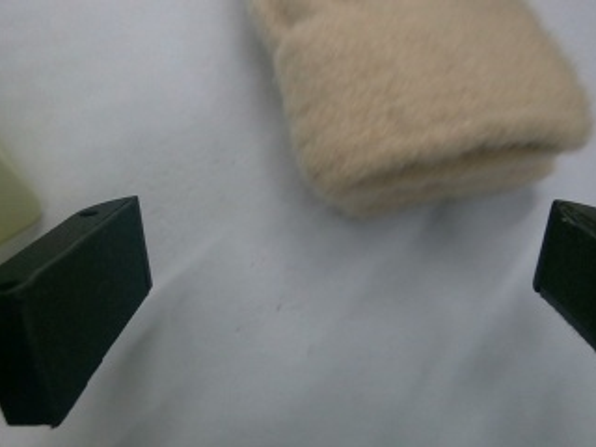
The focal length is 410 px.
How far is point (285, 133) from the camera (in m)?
0.14
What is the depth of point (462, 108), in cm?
8.7
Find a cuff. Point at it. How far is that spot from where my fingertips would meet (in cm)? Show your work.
Where the fingertips would meet: at (352, 230), depth ≈ 11.2 cm
Cuff: at (425, 112), depth ≈ 8.8 cm
Ahead = object depth - fingertip depth = 8.8 - 11.2 = -2.4 cm
Right of the fingertips ≈ 1.4 cm
Down from the fingertips ≈ -2.6 cm
Distance = sqrt(ahead^2 + right^2 + down^2) = sqrt((-2.4)^2 + 1.4^2 + (-2.6)^2) = 3.8 cm
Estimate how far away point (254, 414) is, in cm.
9.6
